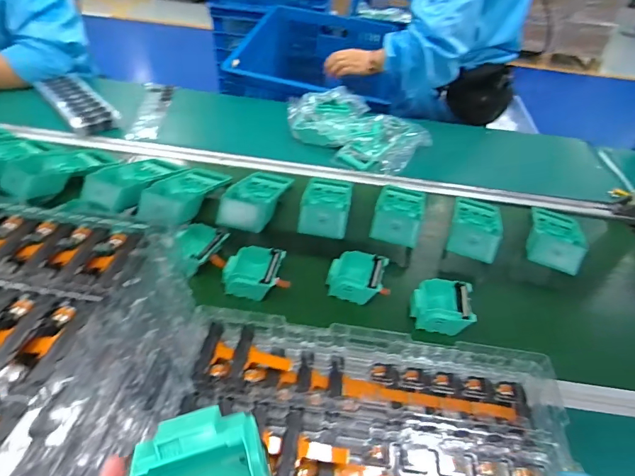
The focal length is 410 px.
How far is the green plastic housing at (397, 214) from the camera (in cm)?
77.1
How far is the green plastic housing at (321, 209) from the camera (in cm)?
75.7
